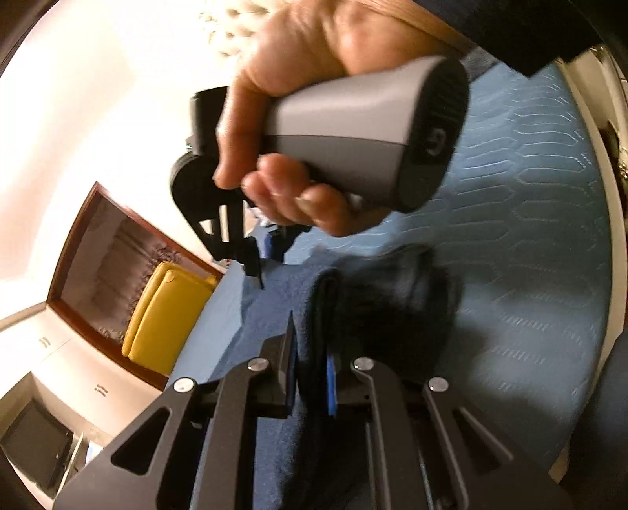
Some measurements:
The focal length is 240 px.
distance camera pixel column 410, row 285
Approx. 17.9 centimetres.

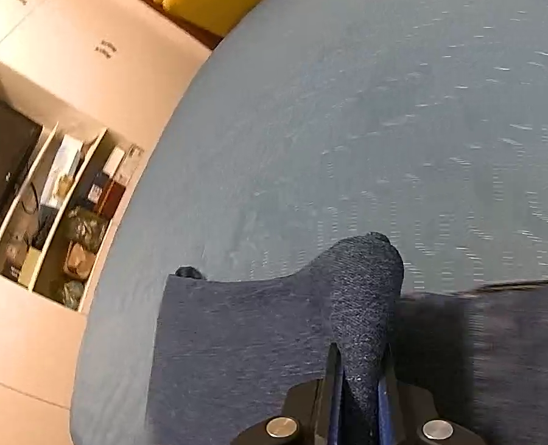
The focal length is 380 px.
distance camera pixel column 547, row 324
Approx. 10.3 centimetres.

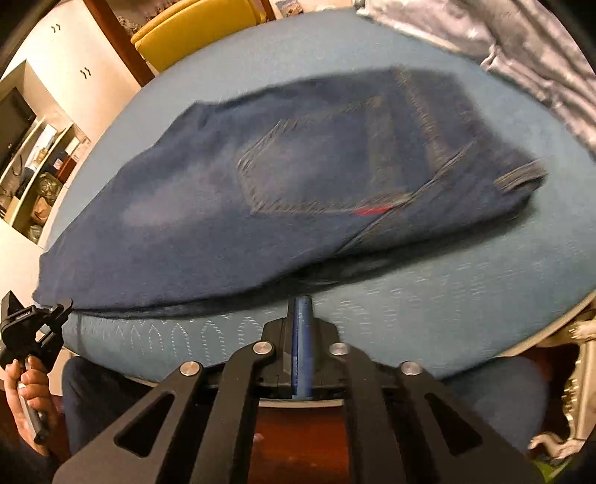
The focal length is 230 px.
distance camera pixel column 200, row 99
Approx. 37.5 centimetres.

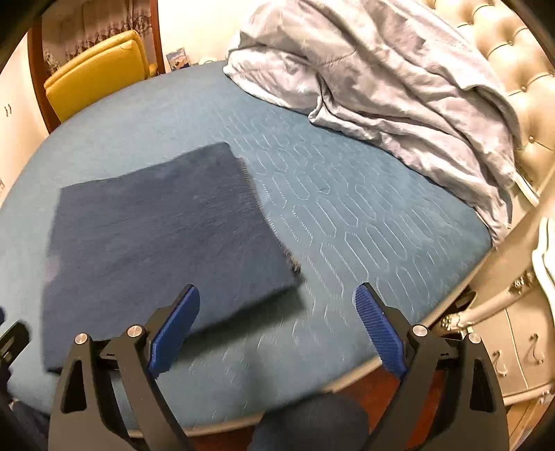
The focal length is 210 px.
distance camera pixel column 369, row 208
Approx. 27.5 centimetres.

